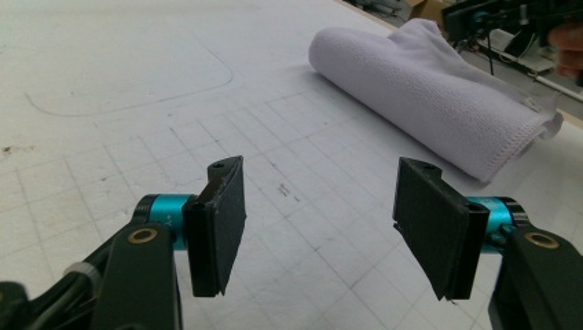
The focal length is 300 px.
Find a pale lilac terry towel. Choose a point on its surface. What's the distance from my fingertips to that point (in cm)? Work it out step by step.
Where the fingertips would meet: at (317, 184), depth: about 11.4 cm
Pale lilac terry towel: at (466, 113), depth: about 20.6 cm
Ahead = object depth - fingertip depth = 20.6 - 11.4 = 9.2 cm
Right of the fingertips: about 11.2 cm
Down from the fingertips: about -4.3 cm
Total distance = sqrt(ahead^2 + right^2 + down^2) = sqrt(9.2^2 + 11.2^2 + (-4.3)^2) = 15.1 cm
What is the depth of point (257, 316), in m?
0.123
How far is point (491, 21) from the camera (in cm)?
24.9
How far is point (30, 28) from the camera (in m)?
0.245
